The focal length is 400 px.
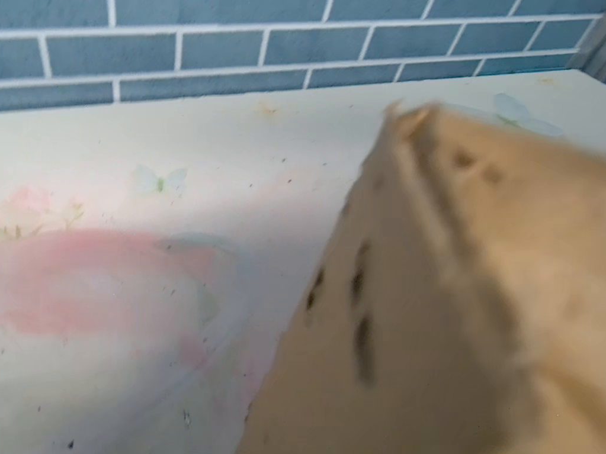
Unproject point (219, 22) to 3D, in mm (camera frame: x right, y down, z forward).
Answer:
(-85, -186, 388)

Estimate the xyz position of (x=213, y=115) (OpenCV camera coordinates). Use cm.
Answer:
(-8.7, -9.6, 36.9)

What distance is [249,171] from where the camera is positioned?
0.33 metres

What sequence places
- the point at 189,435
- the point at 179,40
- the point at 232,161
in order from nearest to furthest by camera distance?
the point at 189,435, the point at 232,161, the point at 179,40

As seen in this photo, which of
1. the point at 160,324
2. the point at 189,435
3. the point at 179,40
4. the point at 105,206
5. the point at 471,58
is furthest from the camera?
the point at 471,58

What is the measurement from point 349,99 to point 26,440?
0.40 metres

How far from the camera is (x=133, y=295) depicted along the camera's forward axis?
21.6 centimetres

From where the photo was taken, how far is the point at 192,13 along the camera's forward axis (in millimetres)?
369

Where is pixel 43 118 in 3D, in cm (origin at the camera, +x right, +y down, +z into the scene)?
(-22.5, -9.0, 30.6)

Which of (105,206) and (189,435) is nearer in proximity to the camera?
(189,435)

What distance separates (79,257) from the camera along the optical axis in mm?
223

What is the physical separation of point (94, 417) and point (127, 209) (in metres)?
0.14

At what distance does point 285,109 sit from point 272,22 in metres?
0.09

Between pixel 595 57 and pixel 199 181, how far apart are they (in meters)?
0.63

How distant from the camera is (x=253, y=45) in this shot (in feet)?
1.39

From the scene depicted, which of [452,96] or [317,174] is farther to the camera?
[452,96]

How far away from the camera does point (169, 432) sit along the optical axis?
172 millimetres

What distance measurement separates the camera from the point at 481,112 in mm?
491

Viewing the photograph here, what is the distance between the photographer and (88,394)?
0.562 ft

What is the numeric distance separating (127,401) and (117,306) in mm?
53

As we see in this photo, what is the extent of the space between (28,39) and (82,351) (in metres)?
0.28

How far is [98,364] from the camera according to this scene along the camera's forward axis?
0.18 metres

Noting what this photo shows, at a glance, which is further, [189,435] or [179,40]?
[179,40]
